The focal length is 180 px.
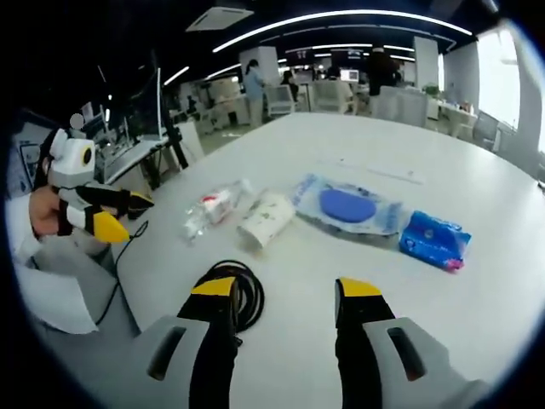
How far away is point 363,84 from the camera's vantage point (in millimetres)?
2532

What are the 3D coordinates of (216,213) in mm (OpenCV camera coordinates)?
(-124, 27, 329)

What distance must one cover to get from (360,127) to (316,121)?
236 mm

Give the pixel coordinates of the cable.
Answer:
(243, 290)

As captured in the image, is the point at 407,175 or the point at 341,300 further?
the point at 407,175

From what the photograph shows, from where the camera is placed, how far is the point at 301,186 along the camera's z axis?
0.367 meters

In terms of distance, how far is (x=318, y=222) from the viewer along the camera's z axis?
310mm

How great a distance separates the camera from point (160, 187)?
538 millimetres

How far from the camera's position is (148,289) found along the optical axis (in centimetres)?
22.7

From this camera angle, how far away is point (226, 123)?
4312mm

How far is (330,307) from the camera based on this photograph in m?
0.190

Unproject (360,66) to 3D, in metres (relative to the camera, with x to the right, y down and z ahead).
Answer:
(1.377, -2.312, 2.300)

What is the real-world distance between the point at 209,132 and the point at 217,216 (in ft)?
15.177

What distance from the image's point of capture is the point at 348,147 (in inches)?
21.27

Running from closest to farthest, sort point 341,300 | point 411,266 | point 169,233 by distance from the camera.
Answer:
point 341,300 → point 411,266 → point 169,233

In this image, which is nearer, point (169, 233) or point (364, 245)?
point (364, 245)

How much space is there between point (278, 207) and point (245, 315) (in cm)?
16.6

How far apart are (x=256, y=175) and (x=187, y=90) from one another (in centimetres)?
540.6
